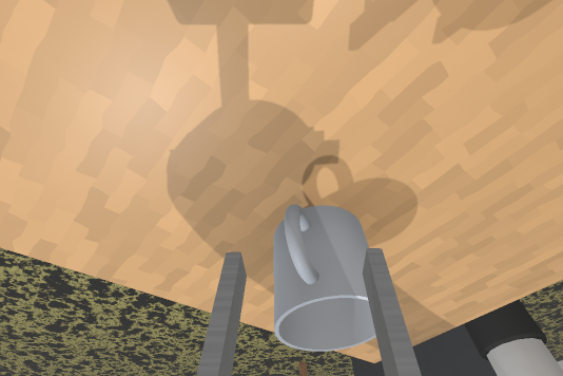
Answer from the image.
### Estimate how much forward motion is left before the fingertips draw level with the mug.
0.046 metres.

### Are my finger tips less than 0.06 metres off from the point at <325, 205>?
No.

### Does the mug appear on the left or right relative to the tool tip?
Right.

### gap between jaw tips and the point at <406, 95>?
0.132 metres.

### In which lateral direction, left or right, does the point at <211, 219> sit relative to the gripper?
Left.

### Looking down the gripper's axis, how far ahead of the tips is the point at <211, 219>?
0.106 metres.

